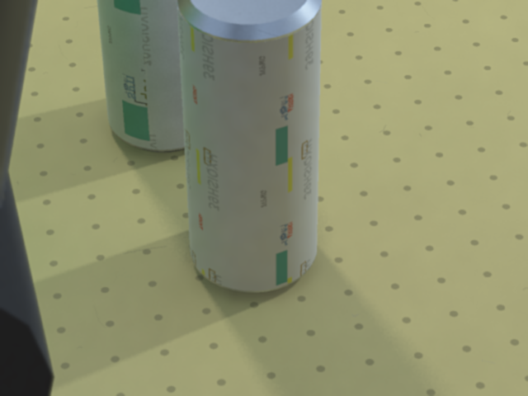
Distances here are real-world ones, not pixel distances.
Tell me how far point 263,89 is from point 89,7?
25.1 centimetres

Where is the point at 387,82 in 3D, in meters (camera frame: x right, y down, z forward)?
(0.059, -0.055, 0.764)

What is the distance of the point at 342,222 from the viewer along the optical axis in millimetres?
691

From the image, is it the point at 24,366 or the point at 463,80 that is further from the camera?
the point at 463,80

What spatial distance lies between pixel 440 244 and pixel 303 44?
13.8cm

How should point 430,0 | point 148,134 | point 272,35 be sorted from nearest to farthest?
point 272,35 → point 148,134 → point 430,0

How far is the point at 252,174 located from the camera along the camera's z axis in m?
0.611

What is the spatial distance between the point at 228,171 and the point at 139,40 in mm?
98

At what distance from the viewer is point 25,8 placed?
329 millimetres

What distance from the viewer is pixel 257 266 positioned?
0.644 metres

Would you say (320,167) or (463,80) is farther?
(463,80)

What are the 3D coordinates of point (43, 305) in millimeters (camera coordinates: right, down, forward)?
(-90, 44, 654)

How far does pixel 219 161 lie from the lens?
0.611 m

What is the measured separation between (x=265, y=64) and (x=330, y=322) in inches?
4.81

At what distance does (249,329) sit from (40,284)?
9.0 centimetres

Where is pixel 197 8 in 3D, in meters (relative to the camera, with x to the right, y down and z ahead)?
(-0.024, -0.068, 0.578)

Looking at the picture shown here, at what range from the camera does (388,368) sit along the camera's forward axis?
0.627 m

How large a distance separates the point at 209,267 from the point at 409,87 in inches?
6.42

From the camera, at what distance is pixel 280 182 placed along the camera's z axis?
0.617 m

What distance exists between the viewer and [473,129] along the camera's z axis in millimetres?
738

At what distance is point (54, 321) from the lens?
2.125ft

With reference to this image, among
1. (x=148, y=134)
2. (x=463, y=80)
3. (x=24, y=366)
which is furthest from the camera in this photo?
(x=463, y=80)

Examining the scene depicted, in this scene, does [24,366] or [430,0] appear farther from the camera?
[430,0]
